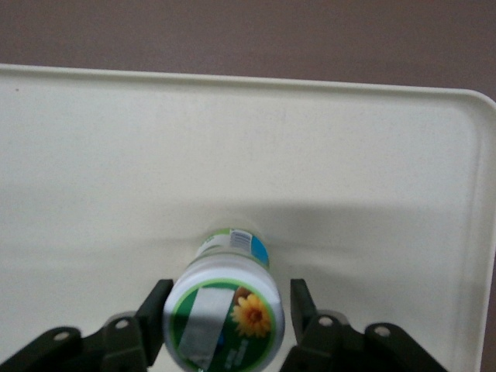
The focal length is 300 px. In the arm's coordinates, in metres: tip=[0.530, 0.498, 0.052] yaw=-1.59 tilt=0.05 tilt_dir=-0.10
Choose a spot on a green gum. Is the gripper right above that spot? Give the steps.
Green gum: at (225, 325)
Going straight down, the gripper lands at: (232, 288)
Offset right in the image ≈ -0.002 m
Offset up in the image ≈ -0.004 m
Image right, in the arm's axes = (cos(yaw), sin(yaw)) = (cos(-1.59), sin(-1.59)) = (-0.019, -1.000)
Image up, in the arm's axes = (-sin(yaw), cos(yaw)) = (1.000, -0.019)
Move = offset right × image right + offset up × image up = -0.002 × (-0.019, -1.000) + (-0.004) × (1.000, -0.019) = (-0.004, 0.002) m
New position = tip + move = (0.530, 0.498) + (-0.004, 0.002) = (0.526, 0.500) m
Length of the move = √((-0.004)² + 0.002²) = 0.004 m
Lined up (within 0.02 m)? 0.004 < 0.02, so yes
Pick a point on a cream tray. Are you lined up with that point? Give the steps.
Cream tray: at (116, 139)
Going straight down, the gripper lands at: (232, 288)
Offset right in the image ≈ -0.081 m
Offset up in the image ≈ 0.082 m
Image right, in the arm's axes = (cos(yaw), sin(yaw)) = (cos(-1.59), sin(-1.59)) = (-0.019, -1.000)
Image up, in the arm's axes = (-sin(yaw), cos(yaw)) = (1.000, -0.019)
Move = offset right × image right + offset up × image up = -0.081 × (-0.019, -1.000) + 0.082 × (1.000, -0.019) = (0.084, 0.079) m
New position = tip + move = (0.530, 0.498) + (0.084, 0.079) = (0.614, 0.577) m
Length of the move = √(0.084² + 0.079²) = 0.115 m
Lined up (within 0.02 m)? 0.115 ≥ 0.02, so no
